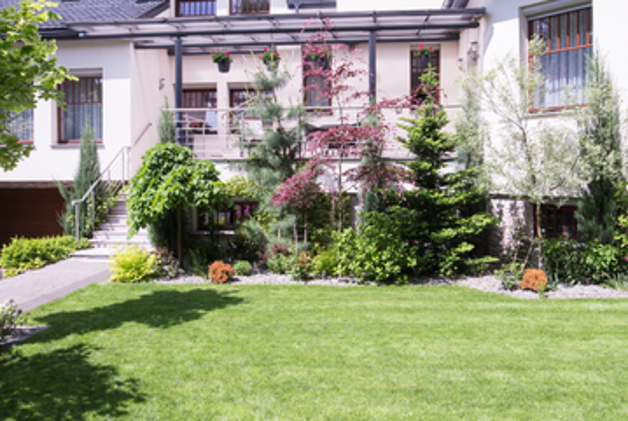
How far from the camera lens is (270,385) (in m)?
5.47

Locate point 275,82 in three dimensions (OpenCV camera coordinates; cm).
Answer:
(-78, -262, 1073)

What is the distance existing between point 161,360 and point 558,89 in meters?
8.59

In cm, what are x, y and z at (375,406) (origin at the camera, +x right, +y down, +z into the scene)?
(55, 173, 496)

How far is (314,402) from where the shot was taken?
5.06m

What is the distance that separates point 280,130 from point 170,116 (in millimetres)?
3540

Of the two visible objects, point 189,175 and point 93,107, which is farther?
point 93,107

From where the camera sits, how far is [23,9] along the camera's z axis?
646cm

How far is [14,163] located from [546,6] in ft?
32.1

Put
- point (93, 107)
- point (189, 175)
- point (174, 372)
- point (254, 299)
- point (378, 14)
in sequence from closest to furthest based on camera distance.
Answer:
1. point (174, 372)
2. point (254, 299)
3. point (189, 175)
4. point (378, 14)
5. point (93, 107)

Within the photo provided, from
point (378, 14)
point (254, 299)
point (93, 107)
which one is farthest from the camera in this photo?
point (93, 107)

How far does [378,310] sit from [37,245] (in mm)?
8354

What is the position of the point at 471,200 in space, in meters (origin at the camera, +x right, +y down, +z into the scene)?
(3.01, -0.23, 10.22)

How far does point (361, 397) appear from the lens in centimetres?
516

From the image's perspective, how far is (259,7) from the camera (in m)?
17.0

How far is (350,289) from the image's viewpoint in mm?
9778

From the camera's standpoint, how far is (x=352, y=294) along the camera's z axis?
9.33 m

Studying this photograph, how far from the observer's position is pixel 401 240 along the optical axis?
10.3 meters

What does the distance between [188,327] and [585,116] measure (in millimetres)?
7147

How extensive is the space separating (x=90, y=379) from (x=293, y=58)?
11.5m

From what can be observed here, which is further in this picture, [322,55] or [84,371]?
[322,55]

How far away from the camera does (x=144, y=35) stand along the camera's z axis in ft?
45.7

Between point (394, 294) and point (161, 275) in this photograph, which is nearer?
point (394, 294)
